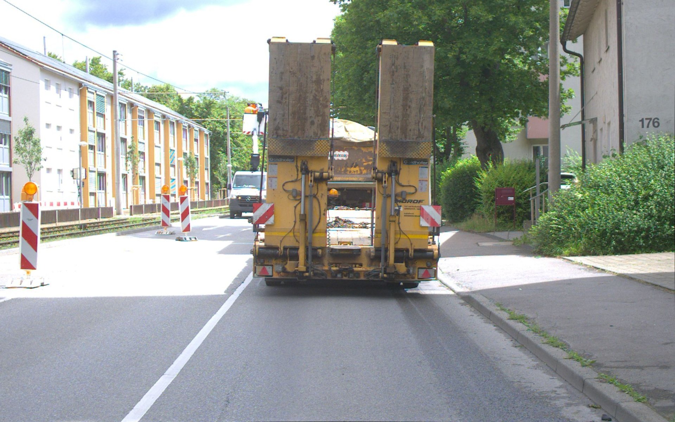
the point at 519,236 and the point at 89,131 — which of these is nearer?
the point at 519,236

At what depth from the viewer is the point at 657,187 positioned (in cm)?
2241

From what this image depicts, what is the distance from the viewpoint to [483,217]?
1468 inches

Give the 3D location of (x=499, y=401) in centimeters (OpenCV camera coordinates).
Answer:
(119, 140, 873)

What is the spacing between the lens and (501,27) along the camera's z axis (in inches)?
1468

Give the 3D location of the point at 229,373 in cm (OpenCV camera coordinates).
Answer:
(-88, 138, 1001)

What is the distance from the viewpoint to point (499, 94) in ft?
129

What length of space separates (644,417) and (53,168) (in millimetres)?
65854

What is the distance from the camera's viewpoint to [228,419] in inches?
316

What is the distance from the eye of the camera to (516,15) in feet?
123

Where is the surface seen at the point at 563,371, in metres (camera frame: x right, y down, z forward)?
(1.88, 1.35, 9.92)

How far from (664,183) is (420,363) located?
42.3 feet

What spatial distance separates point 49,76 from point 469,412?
65249mm

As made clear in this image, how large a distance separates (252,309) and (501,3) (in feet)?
76.2

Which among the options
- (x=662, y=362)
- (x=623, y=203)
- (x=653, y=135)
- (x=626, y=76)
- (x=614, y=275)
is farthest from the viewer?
(x=626, y=76)

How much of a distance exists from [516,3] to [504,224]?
6.64 metres

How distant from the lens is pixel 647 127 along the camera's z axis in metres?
24.3

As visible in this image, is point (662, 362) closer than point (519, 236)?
Yes

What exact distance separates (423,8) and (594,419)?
29045 mm

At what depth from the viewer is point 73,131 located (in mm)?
75246

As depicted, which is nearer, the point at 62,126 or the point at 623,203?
the point at 623,203

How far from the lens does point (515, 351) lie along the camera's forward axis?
11.4 meters

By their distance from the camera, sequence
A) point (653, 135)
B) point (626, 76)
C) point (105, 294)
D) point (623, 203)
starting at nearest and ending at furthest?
point (105, 294)
point (623, 203)
point (653, 135)
point (626, 76)
